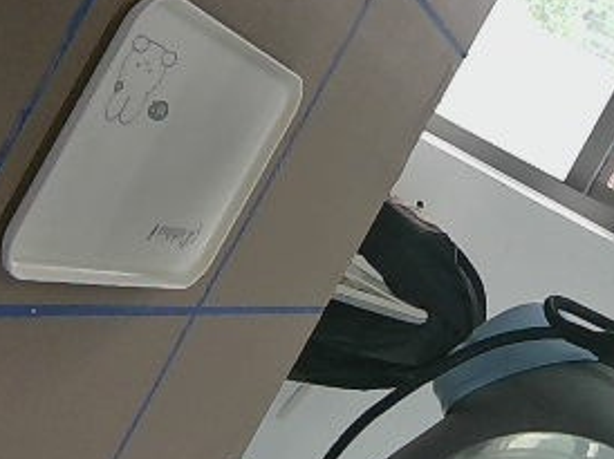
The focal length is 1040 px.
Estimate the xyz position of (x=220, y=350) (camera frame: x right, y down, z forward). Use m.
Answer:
(-0.093, 0.134, 1.180)

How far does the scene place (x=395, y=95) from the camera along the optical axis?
1229 mm

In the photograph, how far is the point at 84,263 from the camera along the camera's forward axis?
828mm

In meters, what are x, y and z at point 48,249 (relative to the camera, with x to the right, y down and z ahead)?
(-0.182, 0.014, 0.774)

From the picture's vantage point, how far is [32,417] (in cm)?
89.4

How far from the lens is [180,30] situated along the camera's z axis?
76.6 centimetres

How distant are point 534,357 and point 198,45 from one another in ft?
1.410

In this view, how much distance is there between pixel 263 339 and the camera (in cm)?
128.4

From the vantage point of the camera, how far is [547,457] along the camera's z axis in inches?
8.07

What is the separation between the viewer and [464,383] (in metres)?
0.477

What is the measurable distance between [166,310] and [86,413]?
0.376 feet

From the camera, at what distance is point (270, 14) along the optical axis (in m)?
0.871

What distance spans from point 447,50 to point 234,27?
1.731 feet

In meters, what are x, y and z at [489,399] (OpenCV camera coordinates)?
(0.082, 0.077, 0.464)

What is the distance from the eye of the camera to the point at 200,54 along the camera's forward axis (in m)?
0.804

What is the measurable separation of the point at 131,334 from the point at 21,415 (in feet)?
0.414
